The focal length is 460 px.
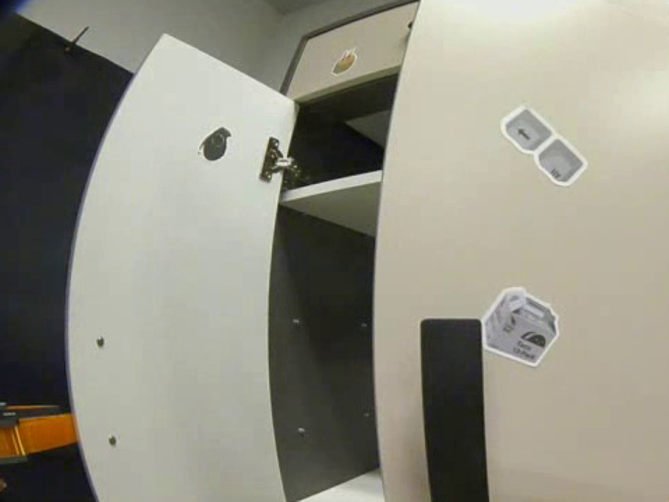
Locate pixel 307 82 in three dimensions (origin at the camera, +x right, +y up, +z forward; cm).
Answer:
(-6.6, 27.1, 62.2)

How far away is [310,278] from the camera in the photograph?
628 millimetres

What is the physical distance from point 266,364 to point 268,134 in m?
0.321

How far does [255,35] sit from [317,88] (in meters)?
1.948

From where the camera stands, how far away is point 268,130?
57.9 cm

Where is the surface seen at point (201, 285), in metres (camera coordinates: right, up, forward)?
(-0.153, -0.035, 0.487)

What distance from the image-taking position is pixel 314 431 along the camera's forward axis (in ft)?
1.895

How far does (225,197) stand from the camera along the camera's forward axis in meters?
0.523

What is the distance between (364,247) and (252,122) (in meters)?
0.299

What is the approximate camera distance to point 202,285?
1.599 ft

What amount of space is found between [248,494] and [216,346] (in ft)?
0.647

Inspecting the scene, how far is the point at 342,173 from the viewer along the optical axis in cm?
70.5

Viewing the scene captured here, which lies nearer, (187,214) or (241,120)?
(187,214)

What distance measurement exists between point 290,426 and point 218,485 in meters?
0.144

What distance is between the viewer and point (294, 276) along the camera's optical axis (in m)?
0.605

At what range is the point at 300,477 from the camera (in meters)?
0.536

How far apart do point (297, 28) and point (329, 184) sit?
208.5cm

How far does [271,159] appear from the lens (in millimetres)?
579

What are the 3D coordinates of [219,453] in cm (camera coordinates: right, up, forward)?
(-15.6, -23.8, 45.7)
